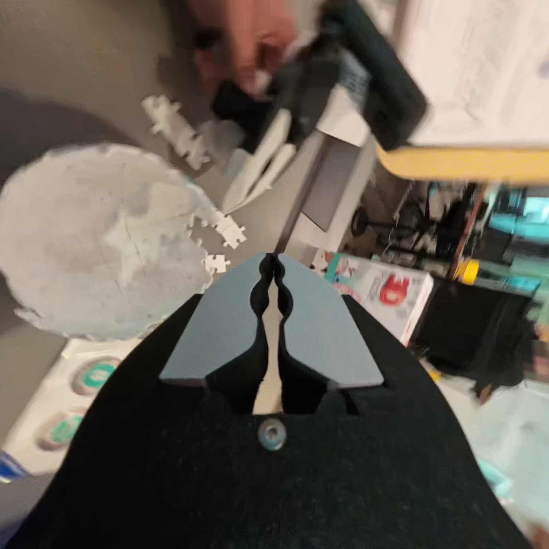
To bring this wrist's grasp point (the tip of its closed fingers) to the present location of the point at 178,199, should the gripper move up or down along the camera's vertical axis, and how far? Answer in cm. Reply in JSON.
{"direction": "up", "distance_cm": 5.1}

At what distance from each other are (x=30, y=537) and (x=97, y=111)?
0.816ft

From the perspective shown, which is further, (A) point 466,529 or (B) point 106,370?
(B) point 106,370

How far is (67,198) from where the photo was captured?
136 millimetres

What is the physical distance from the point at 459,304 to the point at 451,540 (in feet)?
5.195

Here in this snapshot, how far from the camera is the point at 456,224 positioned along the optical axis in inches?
77.03

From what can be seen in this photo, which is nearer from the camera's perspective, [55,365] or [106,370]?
[55,365]

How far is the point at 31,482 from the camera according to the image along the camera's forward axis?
0.225 m

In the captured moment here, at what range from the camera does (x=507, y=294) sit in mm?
1078

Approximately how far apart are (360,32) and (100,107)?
20.5cm

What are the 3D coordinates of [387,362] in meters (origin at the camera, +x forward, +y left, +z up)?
(0.069, -0.034, -0.026)

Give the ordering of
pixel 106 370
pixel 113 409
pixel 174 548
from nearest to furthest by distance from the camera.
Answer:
pixel 174 548
pixel 113 409
pixel 106 370

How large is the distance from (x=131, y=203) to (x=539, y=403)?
22.188ft

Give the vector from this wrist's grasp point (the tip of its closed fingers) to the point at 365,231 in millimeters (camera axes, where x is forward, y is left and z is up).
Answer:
(1911, -815, 371)

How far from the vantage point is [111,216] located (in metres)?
0.175

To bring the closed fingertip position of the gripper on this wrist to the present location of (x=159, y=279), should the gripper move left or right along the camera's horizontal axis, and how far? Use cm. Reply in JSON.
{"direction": "left", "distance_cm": 10.1}

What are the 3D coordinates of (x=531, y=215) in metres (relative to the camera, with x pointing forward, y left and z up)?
(4.480, -4.997, 1.154)

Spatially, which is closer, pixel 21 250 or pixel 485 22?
pixel 21 250

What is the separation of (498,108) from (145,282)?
0.386 metres

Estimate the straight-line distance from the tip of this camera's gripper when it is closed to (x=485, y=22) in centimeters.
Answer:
31.1

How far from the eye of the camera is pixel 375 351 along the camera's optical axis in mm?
72

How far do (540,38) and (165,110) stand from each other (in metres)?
0.352

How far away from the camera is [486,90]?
0.769 feet

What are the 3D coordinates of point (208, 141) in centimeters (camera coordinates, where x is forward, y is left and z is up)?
(19.0, 5.5, 11.0)

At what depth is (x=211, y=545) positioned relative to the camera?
0.036m

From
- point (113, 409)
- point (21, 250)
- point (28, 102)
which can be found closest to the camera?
point (113, 409)

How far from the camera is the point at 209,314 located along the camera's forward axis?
0.084 m
